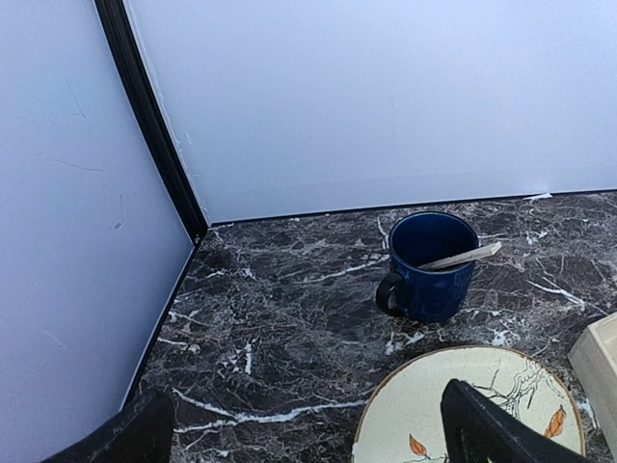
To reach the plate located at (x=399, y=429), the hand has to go right.
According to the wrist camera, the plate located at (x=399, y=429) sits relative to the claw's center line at 154 mm down.
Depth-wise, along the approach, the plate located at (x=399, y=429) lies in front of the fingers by 83 mm.
